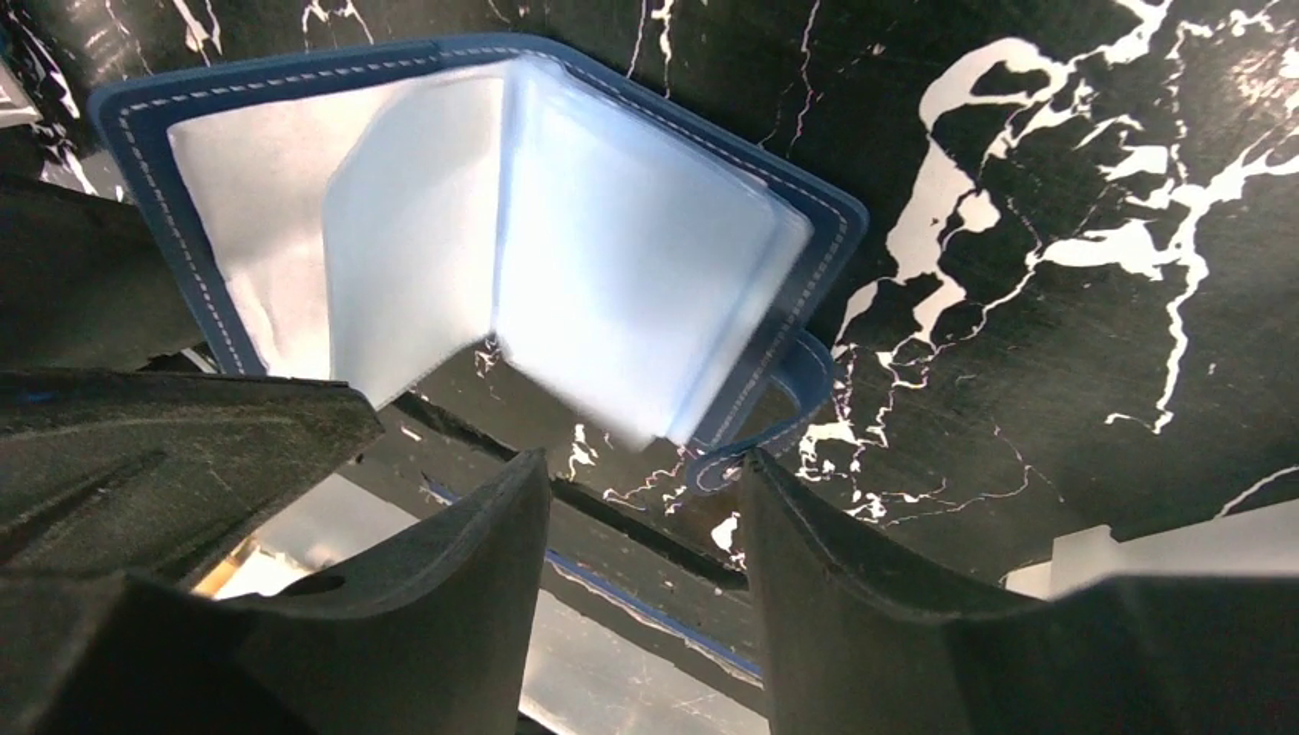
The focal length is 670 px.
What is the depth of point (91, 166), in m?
0.28
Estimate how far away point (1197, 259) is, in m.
0.11
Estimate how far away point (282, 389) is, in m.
0.11
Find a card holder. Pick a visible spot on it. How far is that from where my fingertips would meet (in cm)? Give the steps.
Where the fingertips would meet: pixel (642, 459), depth ≈ 14.9 cm
Card holder: pixel (412, 198), depth ≈ 15.4 cm
Ahead = object depth - fingertip depth = 15.4 - 14.9 = 0.5 cm
Right of the fingertips ≈ -5.3 cm
Down from the fingertips ≈ -6.0 cm
Straight-line distance = sqrt(ahead^2 + right^2 + down^2) = sqrt(0.5^2 + (-5.3)^2 + (-6.0)^2) = 8.0 cm
